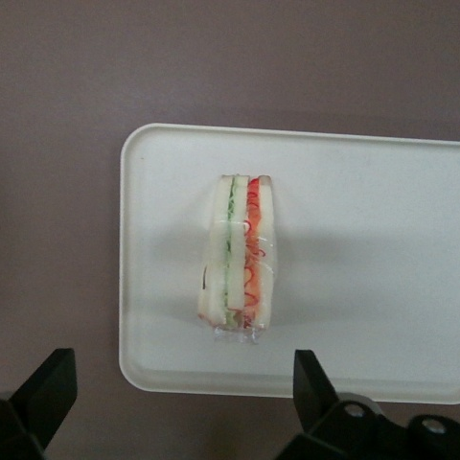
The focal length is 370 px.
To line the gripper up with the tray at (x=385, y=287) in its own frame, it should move 182mm right and 34mm down.
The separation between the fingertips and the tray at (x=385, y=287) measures 273mm.
